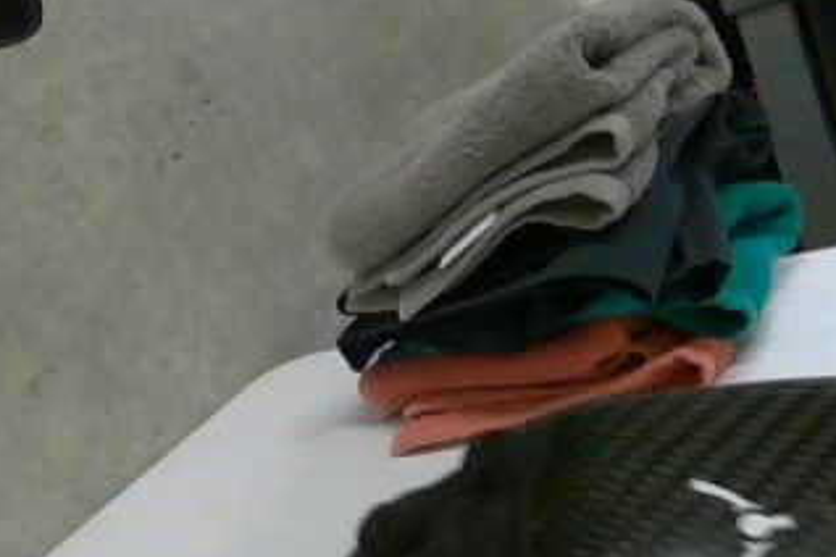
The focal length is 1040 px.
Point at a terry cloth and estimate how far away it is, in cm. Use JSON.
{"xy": [595, 59], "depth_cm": 53.5}
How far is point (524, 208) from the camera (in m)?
0.54
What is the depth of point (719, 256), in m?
0.54
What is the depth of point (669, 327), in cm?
57.5
